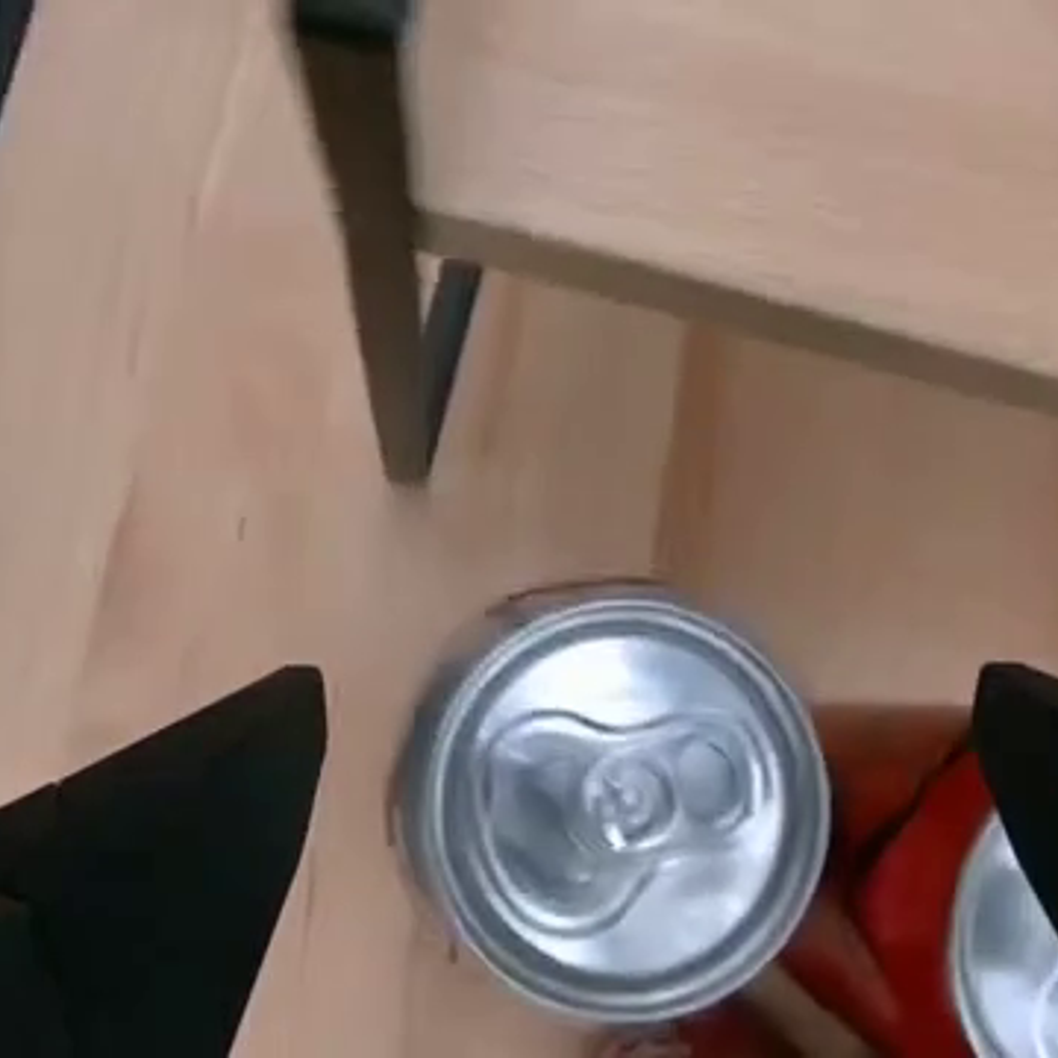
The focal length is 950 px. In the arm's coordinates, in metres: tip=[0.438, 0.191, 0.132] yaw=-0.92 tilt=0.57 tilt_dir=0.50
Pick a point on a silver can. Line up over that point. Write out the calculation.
Silver can: pixel (615, 774)
Spot straight below the gripper: (632, 697)
Error right in the picture ≈ -0.003 m
Error up in the picture ≈ -0.010 m
Picture right, in the arm's axes = (cos(yaw), sin(yaw)) = (cos(-0.92), sin(-0.92)) = (0.606, -0.796)
Picture up, in the arm's axes = (-sin(yaw), cos(yaw)) = (0.796, 0.606)
Move = error right × picture right + error up × picture up = -0.003 × (0.606, -0.796) + (-0.010) × (0.796, 0.606) = (-0.010, -0.004) m
Target = tip + move = (0.438, 0.191) + (-0.010, -0.004) = (0.428, 0.187) m
Distance to move = √((-0.010)² + (-0.004)²) = 0.011 m
Lined up before the move (within 0.02 m)? 0.011 < 0.02, so yes
